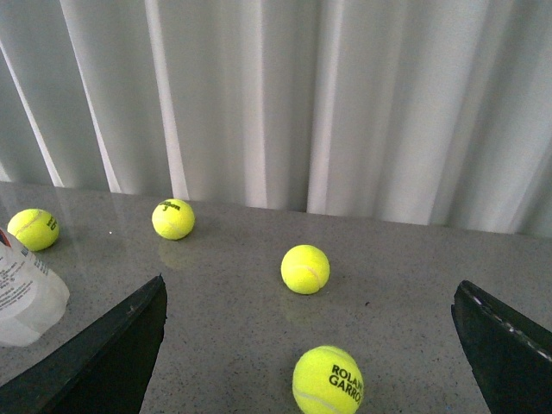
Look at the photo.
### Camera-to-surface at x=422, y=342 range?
The camera is 0.419 m from the surface at x=422, y=342.

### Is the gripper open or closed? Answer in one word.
Open

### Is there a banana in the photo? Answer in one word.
No

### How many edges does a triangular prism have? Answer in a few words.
Nine edges

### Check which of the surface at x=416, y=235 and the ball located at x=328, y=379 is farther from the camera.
The more distant is the surface at x=416, y=235.

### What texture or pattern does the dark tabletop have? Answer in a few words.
Fine speckles

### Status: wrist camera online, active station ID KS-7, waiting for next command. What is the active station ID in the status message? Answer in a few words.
KS-7

